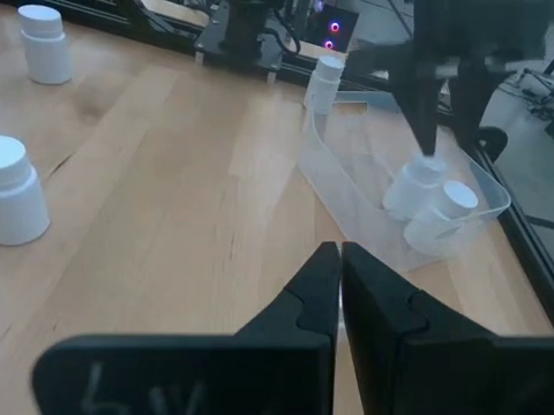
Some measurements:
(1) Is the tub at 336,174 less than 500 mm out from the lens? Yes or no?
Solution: yes
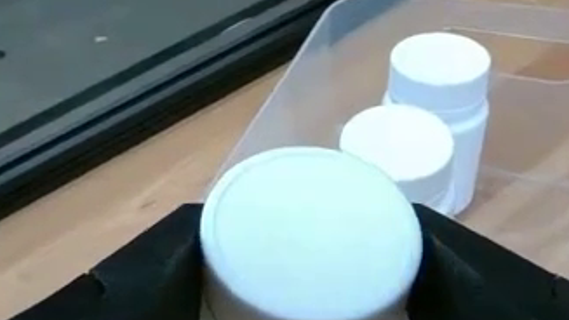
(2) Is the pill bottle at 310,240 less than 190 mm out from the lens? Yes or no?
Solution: yes
